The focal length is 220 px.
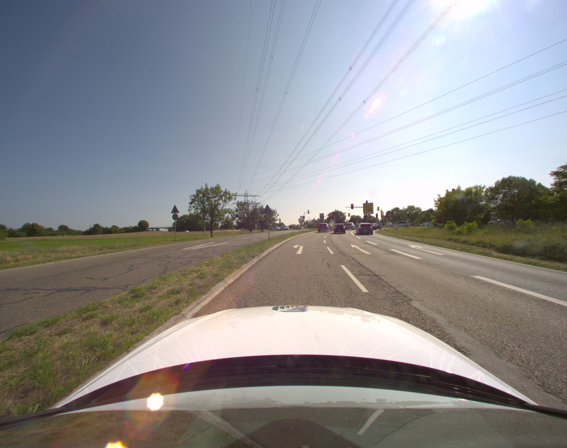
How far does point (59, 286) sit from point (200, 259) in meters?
4.34

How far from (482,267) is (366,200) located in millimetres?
51932

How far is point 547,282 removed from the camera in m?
5.25

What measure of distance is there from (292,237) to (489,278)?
58.7 feet

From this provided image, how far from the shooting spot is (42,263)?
360 inches

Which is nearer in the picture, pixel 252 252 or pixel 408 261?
pixel 408 261

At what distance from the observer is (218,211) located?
29475 millimetres

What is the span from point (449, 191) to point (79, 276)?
46677mm

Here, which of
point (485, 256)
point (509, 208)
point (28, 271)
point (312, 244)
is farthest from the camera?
point (509, 208)

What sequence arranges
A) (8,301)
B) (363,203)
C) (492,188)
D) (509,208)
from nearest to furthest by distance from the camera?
1. (8,301)
2. (509,208)
3. (492,188)
4. (363,203)

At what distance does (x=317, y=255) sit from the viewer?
10117mm

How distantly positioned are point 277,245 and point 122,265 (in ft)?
27.5

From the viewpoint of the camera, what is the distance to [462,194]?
34.2 meters

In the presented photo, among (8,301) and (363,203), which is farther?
(363,203)

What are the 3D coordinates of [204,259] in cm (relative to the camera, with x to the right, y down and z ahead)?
(-345, 154, 947)

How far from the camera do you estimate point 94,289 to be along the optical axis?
5277mm

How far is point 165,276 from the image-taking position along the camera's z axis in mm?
5758

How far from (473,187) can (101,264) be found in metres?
47.9

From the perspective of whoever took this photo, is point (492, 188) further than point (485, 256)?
Yes

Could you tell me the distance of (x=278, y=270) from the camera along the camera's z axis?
708cm

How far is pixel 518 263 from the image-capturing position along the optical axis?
7.70 metres

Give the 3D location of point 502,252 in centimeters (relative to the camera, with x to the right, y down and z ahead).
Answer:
(1144, 147, 1110)

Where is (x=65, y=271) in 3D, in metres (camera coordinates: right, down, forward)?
(-7.58, 1.61, 7.60)
